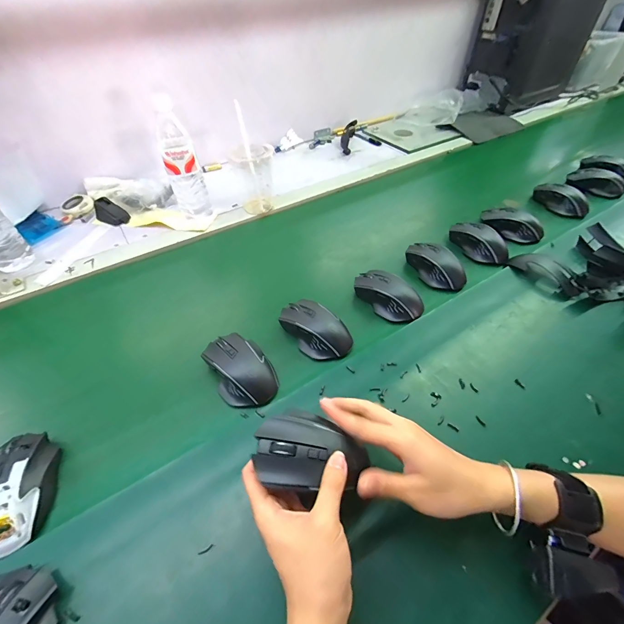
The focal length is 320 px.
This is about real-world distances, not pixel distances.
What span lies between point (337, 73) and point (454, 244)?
78.7 centimetres

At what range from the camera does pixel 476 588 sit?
0.281 m

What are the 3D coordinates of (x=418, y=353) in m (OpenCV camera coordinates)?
(0.148, 0.058, 0.450)

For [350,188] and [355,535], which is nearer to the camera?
[355,535]

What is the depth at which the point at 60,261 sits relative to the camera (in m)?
0.608

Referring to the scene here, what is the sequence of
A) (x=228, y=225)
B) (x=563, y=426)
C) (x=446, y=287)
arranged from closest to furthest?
(x=563, y=426), (x=446, y=287), (x=228, y=225)

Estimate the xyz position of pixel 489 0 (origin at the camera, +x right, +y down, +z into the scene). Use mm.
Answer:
(528, -930, 963)

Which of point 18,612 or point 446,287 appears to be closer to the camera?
point 18,612

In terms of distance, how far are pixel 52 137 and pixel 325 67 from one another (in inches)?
31.67

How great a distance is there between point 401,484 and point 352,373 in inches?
7.02

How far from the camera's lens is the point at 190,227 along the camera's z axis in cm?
67.8

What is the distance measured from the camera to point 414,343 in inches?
18.23

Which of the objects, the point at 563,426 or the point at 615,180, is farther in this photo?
the point at 615,180

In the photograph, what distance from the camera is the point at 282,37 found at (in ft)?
2.784

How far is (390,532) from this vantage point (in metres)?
0.313

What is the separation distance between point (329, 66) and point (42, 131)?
82.4cm

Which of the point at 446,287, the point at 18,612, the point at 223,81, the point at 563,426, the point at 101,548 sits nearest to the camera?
the point at 18,612

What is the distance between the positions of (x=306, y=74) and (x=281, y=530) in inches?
46.59

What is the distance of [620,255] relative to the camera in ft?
1.748

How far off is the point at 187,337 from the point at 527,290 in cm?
81.6

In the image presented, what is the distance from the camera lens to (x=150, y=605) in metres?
0.292

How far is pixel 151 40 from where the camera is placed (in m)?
0.652

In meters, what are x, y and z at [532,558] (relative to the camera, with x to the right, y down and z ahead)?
(0.194, 0.217, 0.286)
